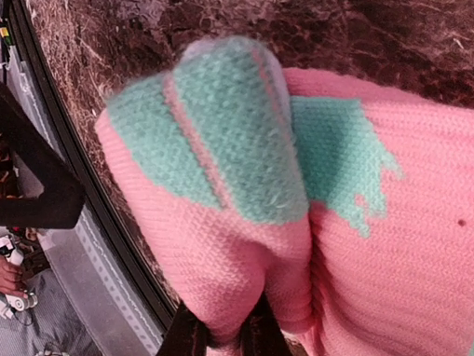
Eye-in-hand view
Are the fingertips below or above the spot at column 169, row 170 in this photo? Below.
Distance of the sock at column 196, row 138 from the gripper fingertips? About 68 mm.
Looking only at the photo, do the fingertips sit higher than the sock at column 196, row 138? No.
